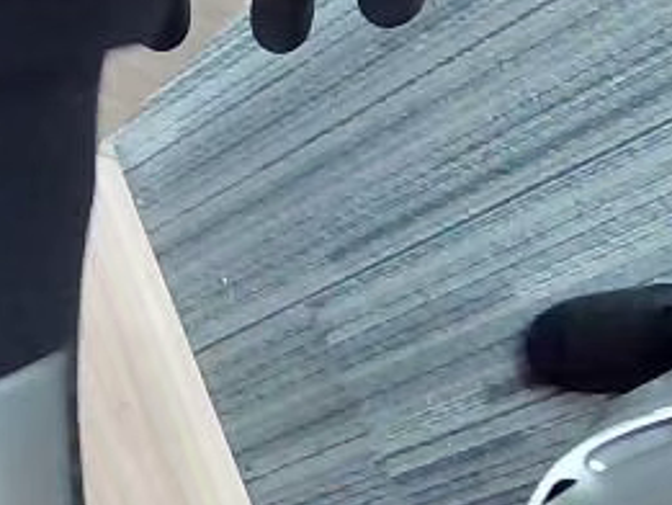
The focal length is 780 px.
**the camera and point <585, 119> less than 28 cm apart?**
Nope

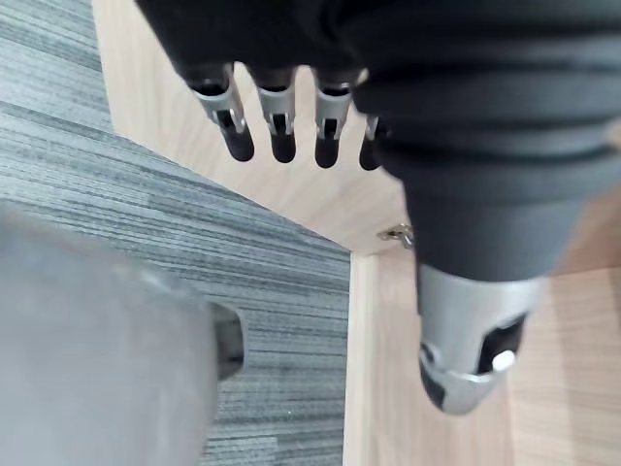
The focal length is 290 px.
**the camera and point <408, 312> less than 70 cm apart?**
Yep

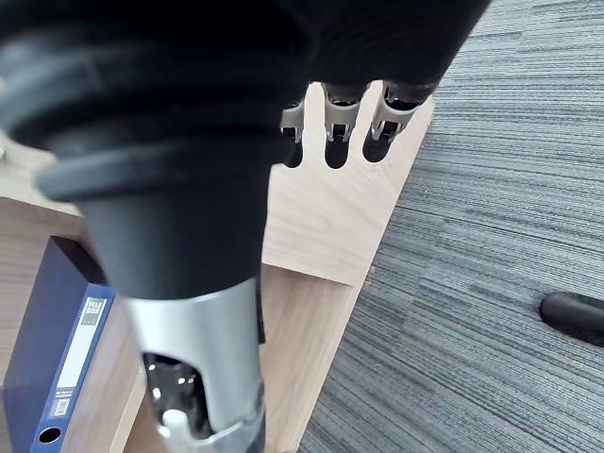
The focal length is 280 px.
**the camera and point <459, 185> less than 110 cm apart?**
Yep

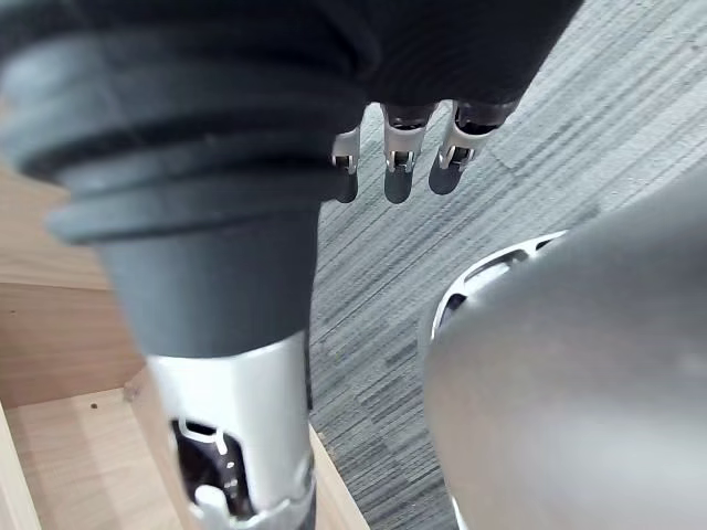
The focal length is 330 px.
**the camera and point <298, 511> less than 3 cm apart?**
Nope

